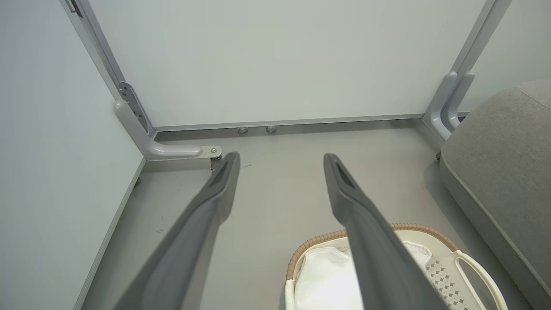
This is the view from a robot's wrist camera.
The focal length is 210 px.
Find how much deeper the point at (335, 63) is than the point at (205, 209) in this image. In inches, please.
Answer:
19.5
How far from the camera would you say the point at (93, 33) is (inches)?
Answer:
17.6
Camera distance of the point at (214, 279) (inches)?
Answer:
17.2
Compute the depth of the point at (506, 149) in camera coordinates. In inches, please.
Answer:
14.7
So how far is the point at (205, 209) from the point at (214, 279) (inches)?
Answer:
17.8
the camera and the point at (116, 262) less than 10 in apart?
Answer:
No.
